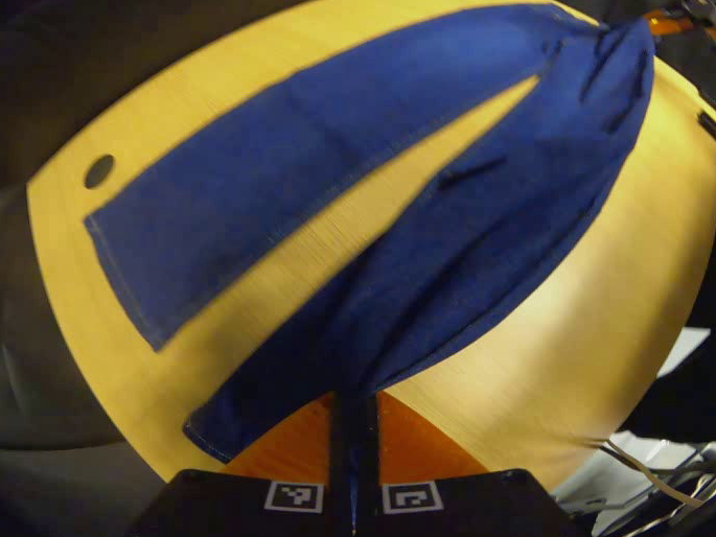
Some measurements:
Length of the straight line joining the yellow wood-grain table @ (599,302) and point (506,283)?
Looks like 10.9 centimeters.

For this image, determine the depth of the yellow wood-grain table @ (599,302).
I'd say 24.3 centimeters.

is the camera less than 60 centimeters away from point (237,318)
Yes.

